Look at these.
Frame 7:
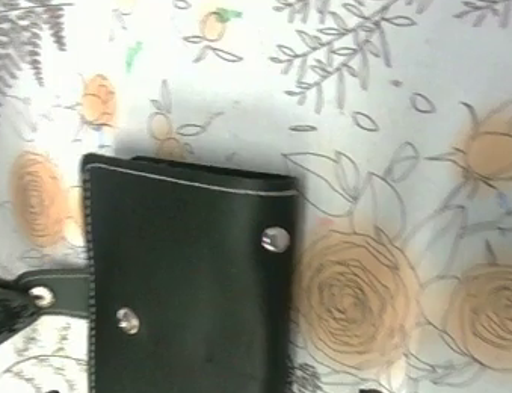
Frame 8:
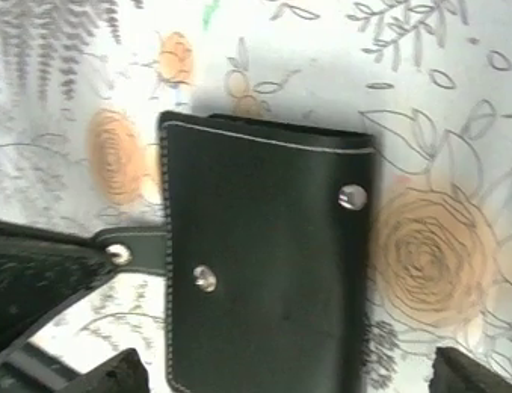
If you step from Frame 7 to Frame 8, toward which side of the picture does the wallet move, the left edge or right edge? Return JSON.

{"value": "right edge"}

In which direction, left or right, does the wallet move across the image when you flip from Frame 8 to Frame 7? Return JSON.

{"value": "left"}

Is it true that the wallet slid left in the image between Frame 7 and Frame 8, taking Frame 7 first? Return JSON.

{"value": "no"}

